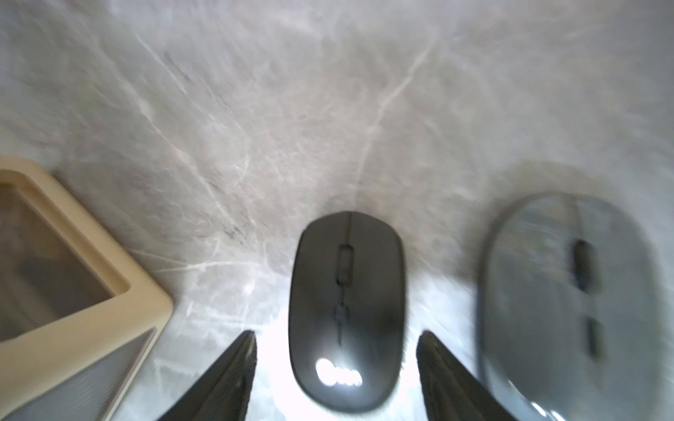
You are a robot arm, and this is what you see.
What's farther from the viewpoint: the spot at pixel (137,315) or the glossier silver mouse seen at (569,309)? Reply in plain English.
Seen from the camera, of the spot at pixel (137,315) and the glossier silver mouse seen at (569,309) the further one is the spot at pixel (137,315).
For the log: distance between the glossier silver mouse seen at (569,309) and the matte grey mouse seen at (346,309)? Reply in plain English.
The 3D distance between the glossier silver mouse seen at (569,309) and the matte grey mouse seen at (346,309) comes to 8.4 cm.
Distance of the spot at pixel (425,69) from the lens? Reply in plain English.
The spot at pixel (425,69) sits 11.8 cm from the camera.
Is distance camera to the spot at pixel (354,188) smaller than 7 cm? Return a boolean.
False
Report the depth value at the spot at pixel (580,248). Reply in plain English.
From the viewpoint of this photo, the spot at pixel (580,248) is 9.0 cm away.
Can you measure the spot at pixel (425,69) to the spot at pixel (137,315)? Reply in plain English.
The distance of the spot at pixel (425,69) from the spot at pixel (137,315) is about 20.4 cm.
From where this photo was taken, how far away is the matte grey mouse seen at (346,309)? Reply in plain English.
In this image, the depth of the matte grey mouse seen at (346,309) is roughly 10.8 cm.
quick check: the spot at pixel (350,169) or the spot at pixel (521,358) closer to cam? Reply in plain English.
Between the spot at pixel (350,169) and the spot at pixel (521,358), the lens is nearest to the spot at pixel (521,358).
